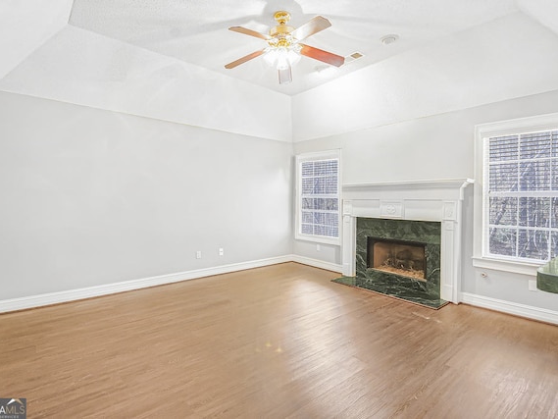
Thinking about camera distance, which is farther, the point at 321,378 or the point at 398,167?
the point at 398,167

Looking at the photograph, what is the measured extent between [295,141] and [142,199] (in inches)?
127

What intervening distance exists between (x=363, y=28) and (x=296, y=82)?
5.67 ft

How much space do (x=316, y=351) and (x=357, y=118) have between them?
3716 millimetres

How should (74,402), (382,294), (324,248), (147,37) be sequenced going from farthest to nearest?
(324,248)
(382,294)
(147,37)
(74,402)

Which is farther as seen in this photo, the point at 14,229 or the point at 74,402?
the point at 14,229

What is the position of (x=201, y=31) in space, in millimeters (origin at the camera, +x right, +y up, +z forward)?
(-865, 1982, 3476)

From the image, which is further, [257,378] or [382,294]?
[382,294]

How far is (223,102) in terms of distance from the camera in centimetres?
500

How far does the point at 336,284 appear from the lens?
4.93 metres

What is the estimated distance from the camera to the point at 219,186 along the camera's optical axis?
547cm

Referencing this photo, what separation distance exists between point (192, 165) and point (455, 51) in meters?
3.93

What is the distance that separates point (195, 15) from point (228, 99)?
187cm

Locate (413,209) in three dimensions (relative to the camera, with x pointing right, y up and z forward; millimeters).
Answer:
(1915, 0, 4455)

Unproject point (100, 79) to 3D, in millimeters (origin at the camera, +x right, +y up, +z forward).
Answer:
(-2222, 1612, 3870)

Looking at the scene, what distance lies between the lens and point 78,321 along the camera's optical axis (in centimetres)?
341

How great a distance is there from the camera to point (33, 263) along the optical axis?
12.4ft

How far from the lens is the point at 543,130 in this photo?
11.3 ft

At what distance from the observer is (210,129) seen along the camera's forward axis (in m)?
5.29

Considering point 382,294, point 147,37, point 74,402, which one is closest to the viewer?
point 74,402

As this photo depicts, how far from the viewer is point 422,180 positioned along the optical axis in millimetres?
4447

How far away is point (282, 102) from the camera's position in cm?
575

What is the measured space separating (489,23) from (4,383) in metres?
5.30
